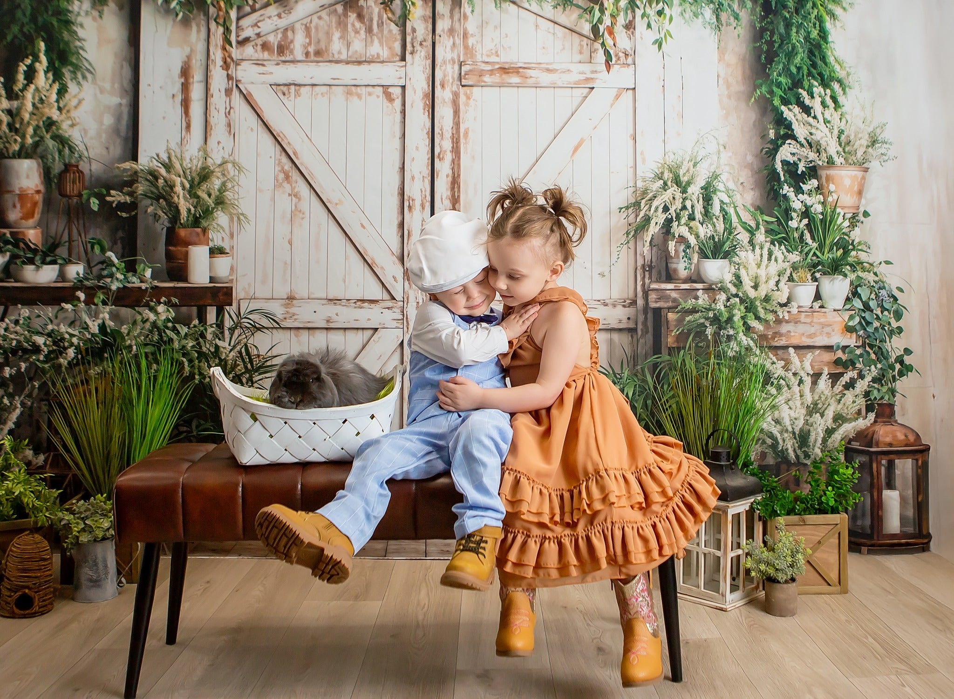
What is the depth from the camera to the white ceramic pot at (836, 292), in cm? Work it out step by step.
Opposite edges: (834, 275), (834, 309)
Physical size across the view ≈ 15.7 cm
Size in pixels = 309 − 275 = 34 px
Focal length ≈ 760 px
Depth = focal length × physical size ÷ size in pixels = 760 × 15.7 ÷ 34 = 350.9 cm
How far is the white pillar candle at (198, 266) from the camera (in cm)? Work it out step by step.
Opposite edges: (199, 245), (198, 283)
Physical size across the view ≈ 16.7 cm
Size in pixels = √((199 − 198)² + (283 − 245)²) = 38 px
Depth = focal length × physical size ÷ size in pixels = 760 × 16.7 ÷ 38 = 334.0 cm
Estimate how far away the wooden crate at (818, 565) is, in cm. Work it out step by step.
Opposite edges: (765, 533), (848, 533)
Physical size across the view ≈ 29.5 cm
Size in pixels = 848 − 765 = 83 px
Depth = focal length × physical size ÷ size in pixels = 760 × 29.5 ÷ 83 = 270.1 cm
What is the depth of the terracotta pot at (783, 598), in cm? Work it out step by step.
Opposite edges: (780, 582), (780, 617)
Physical size across the view ≈ 11.2 cm
Size in pixels = 617 − 582 = 35 px
Depth = focal length × physical size ÷ size in pixels = 760 × 11.2 ÷ 35 = 243.2 cm
